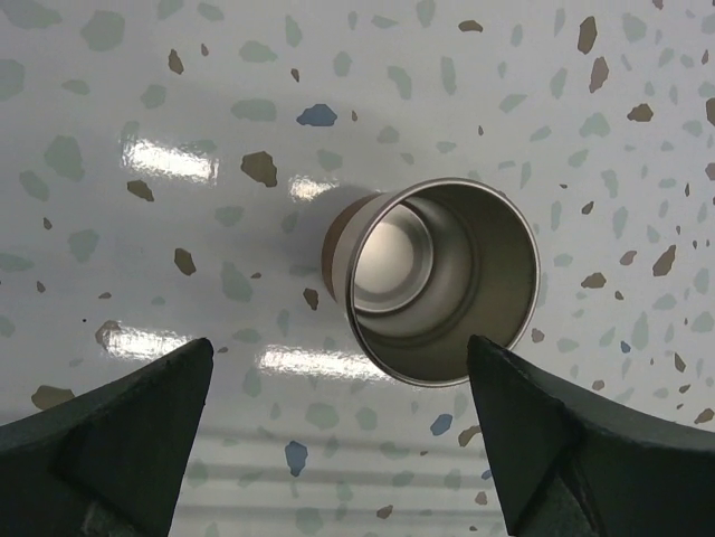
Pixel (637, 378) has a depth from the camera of 30.3 centimeters.
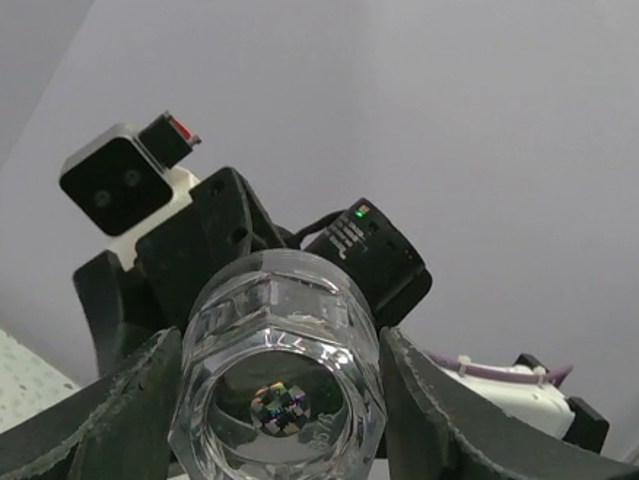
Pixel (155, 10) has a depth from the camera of 82.5 centimeters.
